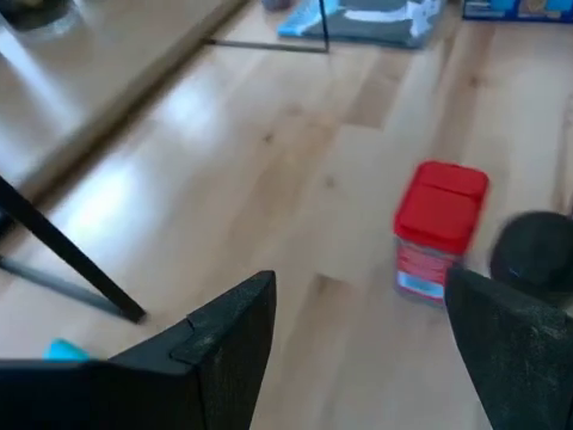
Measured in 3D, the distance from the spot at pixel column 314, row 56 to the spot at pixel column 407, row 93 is 15.2 cm.
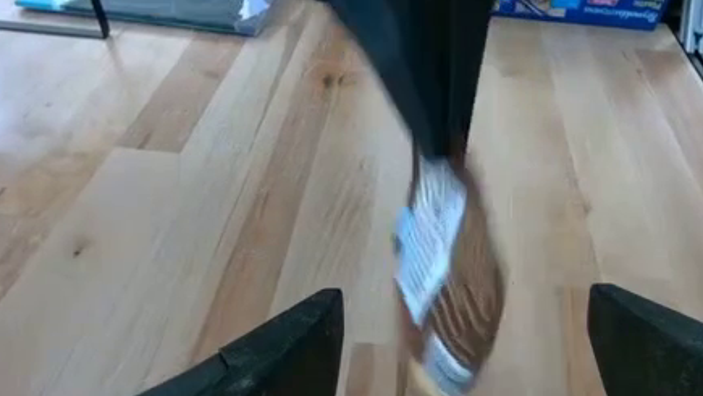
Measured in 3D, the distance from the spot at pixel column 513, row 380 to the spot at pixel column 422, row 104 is 15.2 cm.
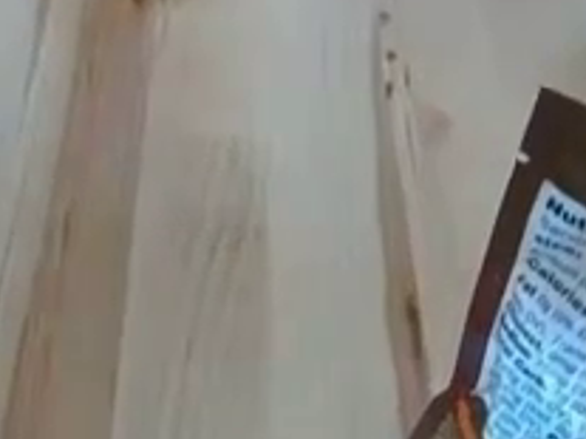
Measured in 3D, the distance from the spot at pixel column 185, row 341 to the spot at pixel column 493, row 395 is 9.7 cm.
